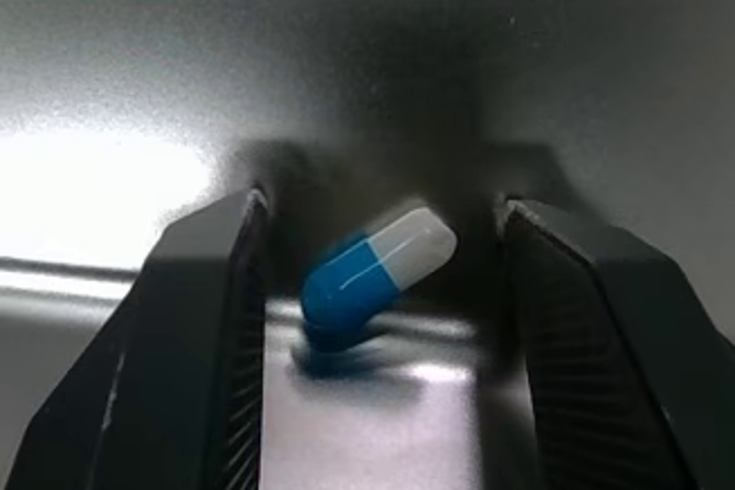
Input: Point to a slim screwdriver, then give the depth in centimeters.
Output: Not in view
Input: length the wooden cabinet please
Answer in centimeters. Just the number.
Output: Not found
